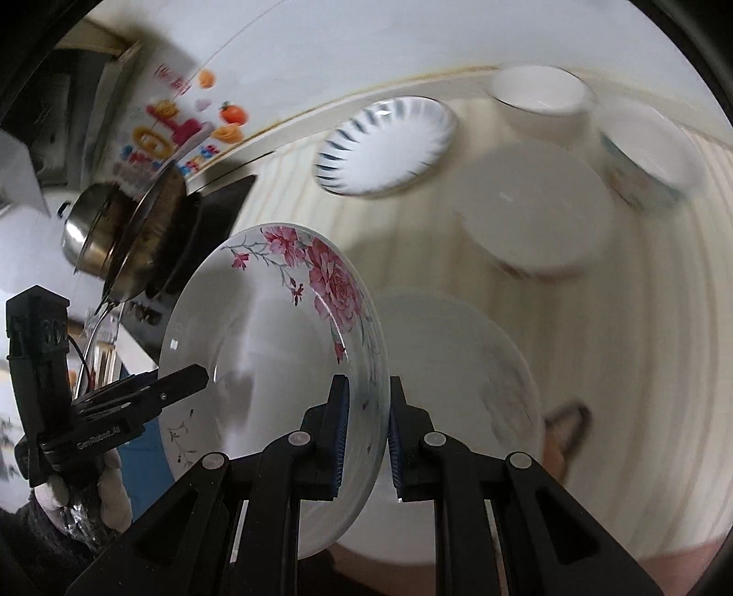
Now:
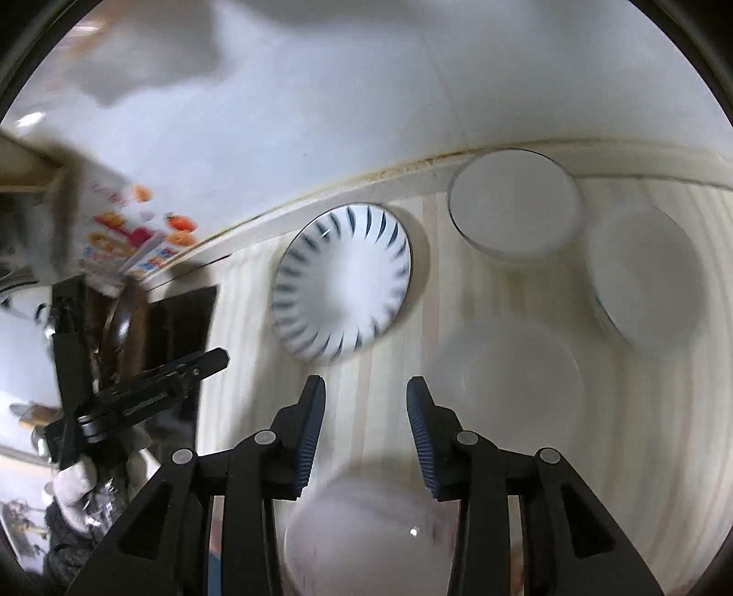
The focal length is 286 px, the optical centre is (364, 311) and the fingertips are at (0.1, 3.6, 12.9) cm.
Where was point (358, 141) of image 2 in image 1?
[416, 45]
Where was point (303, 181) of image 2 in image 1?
[362, 75]
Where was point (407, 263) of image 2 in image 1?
[450, 134]
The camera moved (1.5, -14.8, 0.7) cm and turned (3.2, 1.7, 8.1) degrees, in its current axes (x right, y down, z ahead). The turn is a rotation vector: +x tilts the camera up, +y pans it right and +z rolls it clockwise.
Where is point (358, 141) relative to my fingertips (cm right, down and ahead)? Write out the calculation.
Match in image 1: (416, 45)
Lens distortion: too large to triangulate
Estimated depth ≈ 23.6 cm
Right of the camera ≈ -0.6 cm
Down from the camera ≈ -16.0 cm
From the fingertips = (right, down, depth) - fingertips = (-0.6, -16.0, 23.6) - (0.1, 3.6, 12.9) = (-0.7, -19.6, 10.7) cm
Between the fingers? no
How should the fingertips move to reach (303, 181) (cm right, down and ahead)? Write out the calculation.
Match in image 1: (362, 75)
Lens distortion: too large to triangulate
Estimated depth ≈ 29.9 cm
Right of the camera ≈ -7.1 cm
Down from the camera ≈ -14.9 cm
From the fingertips = (right, down, depth) - fingertips = (-7.1, -14.9, 29.9) - (0.1, 3.6, 12.9) = (-7.2, -18.5, 17.0) cm
Between the fingers? no
